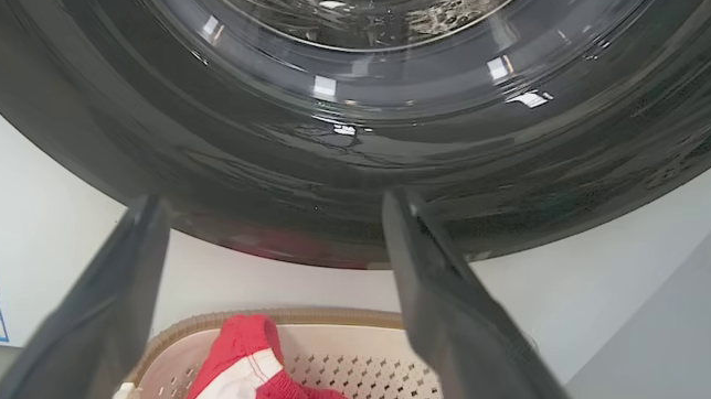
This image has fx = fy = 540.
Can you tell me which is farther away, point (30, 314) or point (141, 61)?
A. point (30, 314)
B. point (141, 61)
A
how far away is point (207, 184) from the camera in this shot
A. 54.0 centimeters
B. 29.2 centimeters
B
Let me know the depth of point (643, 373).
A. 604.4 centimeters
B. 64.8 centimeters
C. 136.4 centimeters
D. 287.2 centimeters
B
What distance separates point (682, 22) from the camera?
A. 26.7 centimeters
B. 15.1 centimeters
A
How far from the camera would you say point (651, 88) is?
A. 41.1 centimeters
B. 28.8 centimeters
B
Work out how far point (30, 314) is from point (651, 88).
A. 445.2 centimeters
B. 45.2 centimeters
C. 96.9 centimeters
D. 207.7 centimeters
B
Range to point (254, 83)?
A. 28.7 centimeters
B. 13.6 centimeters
A
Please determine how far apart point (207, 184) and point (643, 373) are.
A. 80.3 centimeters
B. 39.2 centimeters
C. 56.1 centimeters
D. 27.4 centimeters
C
